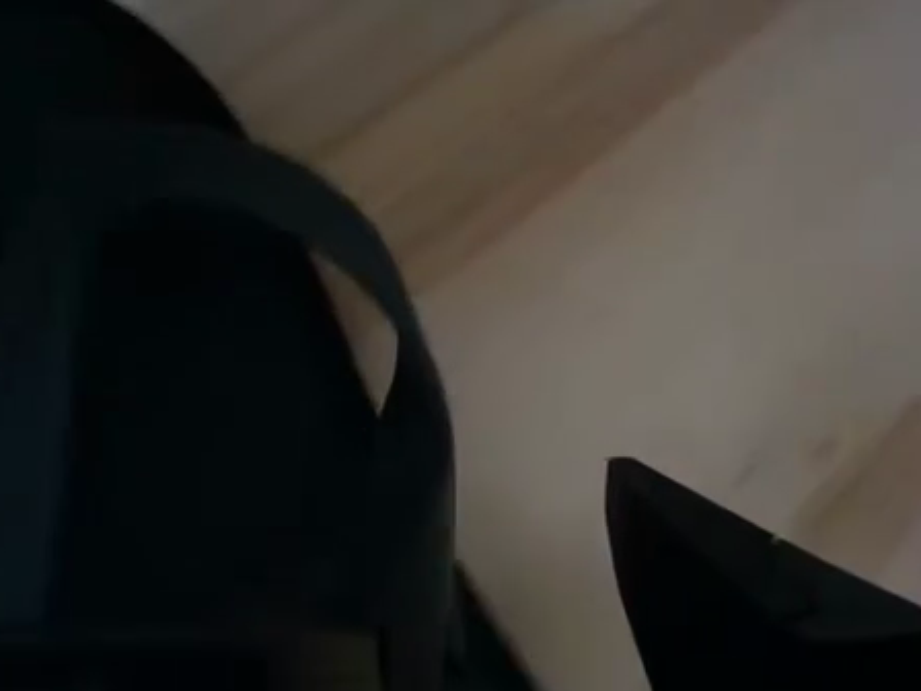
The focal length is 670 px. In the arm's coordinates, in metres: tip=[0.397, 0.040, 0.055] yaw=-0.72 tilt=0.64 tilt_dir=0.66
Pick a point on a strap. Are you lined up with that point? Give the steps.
Strap: pixel (5, 525)
Spot straight below the gripper: (476, 518)
Error right in the picture ≈ -0.103 m
Error up in the picture ≈ -0.004 m
Picture right, in the arm's axes = (cos(yaw), sin(yaw)) = (cos(-0.72), sin(-0.72)) = (0.752, -0.659)
Picture up, in the arm's axes = (-sin(yaw), cos(yaw)) = (0.659, 0.752)
Move = error right × picture right + error up × picture up = -0.103 × (0.752, -0.659) + (-0.004) × (0.659, 0.752) = (-0.080, 0.065) m
New position = tip + move = (0.397, 0.040) + (-0.080, 0.065) = (0.317, 0.105) m
Length of the move = √((-0.080)² + 0.065²) = 0.103 m
Lined up (within 0.02 m)? 0.103 ≥ 0.02, so no
